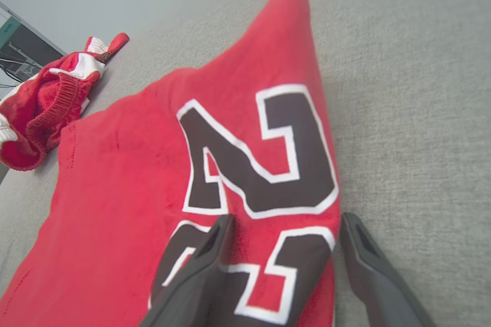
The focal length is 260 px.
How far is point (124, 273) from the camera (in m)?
0.121
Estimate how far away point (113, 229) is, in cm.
13.6
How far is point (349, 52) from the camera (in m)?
0.135
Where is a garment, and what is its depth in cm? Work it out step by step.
Pixel: (43, 104)
Endpoints: (34, 75), (82, 112)
Size in the image = √((82 − 34)² + (112 − 75)²) = 61 px
Actual size ≈ 7.0 cm
Distance from the camera = focal length × actual size ÷ size in the image = 260 × 7.0 ÷ 61 = 29.8 cm
